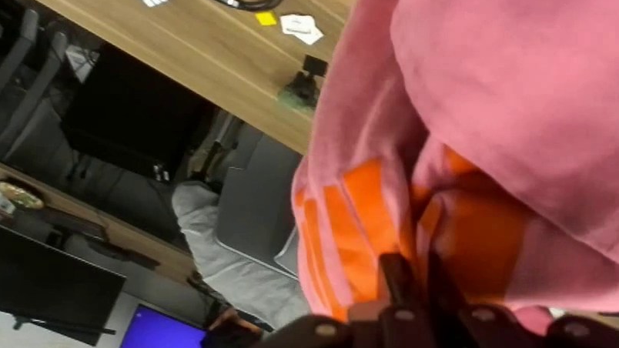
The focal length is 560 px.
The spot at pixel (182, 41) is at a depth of 1.3 m.
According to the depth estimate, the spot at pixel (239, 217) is 1.7 m from the camera.
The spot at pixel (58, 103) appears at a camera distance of 3.1 m.
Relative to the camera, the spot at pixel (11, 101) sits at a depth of 2.9 m.
